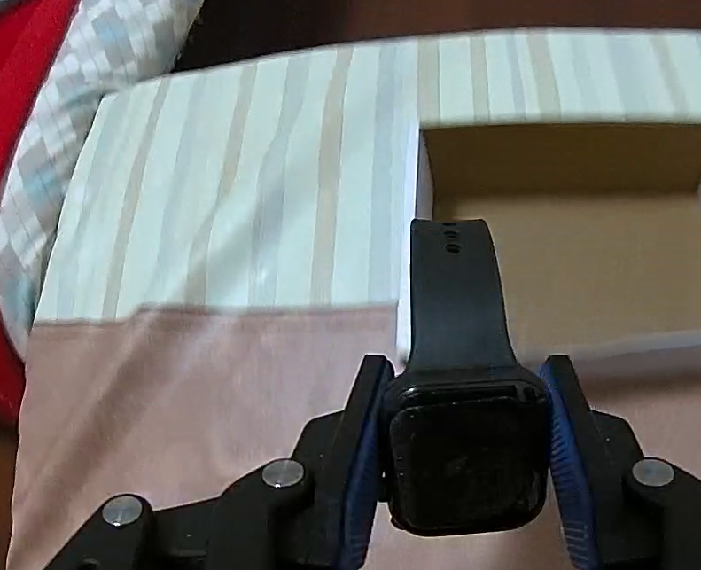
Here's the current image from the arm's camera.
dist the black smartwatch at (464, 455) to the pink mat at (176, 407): 25 cm
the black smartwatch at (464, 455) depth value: 10 cm
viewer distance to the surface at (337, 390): 30 cm
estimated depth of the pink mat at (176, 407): 31 cm
